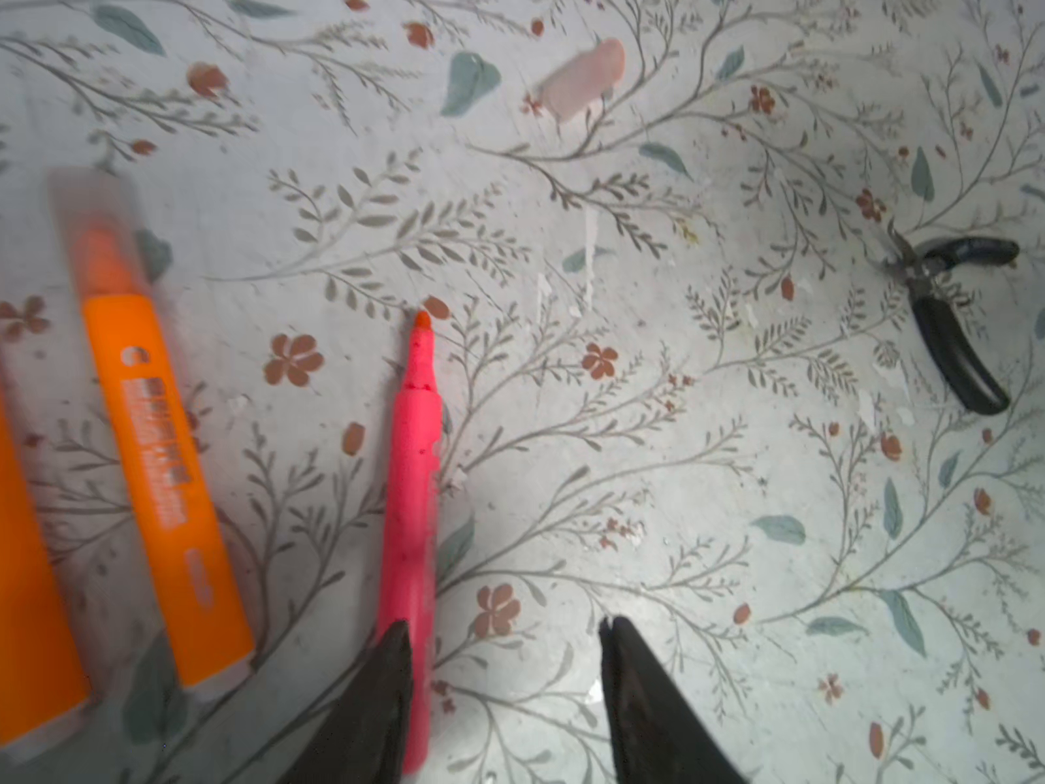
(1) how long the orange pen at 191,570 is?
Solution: 0.143m
